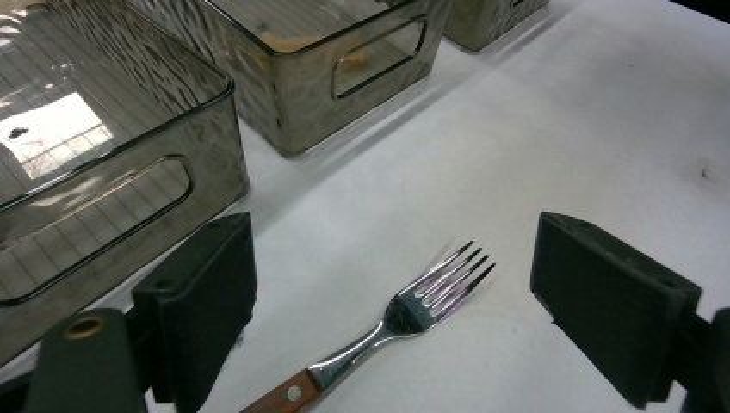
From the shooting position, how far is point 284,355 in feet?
0.575

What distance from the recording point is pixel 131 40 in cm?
21.3

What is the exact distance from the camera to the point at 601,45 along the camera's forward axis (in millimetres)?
358

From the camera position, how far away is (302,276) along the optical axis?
0.650ft

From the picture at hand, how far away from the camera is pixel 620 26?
38.2 centimetres

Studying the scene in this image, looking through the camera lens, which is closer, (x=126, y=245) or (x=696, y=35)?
(x=126, y=245)

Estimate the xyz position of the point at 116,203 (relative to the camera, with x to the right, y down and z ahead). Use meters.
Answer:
(-0.138, -0.002, 0.206)

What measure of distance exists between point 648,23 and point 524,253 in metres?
0.347

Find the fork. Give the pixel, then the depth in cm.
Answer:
[405, 314], 19.0 cm

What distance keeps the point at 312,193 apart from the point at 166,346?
0.168 m

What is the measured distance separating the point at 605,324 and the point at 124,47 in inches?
10.96

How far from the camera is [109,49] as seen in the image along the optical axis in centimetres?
25.3

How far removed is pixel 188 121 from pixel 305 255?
0.090 metres

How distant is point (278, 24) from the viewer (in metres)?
0.317

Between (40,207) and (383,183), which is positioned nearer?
(40,207)

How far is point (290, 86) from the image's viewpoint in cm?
19.4

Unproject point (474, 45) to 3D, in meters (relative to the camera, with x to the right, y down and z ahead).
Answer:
(0.095, -0.140, 0.323)

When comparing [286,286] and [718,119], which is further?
[718,119]
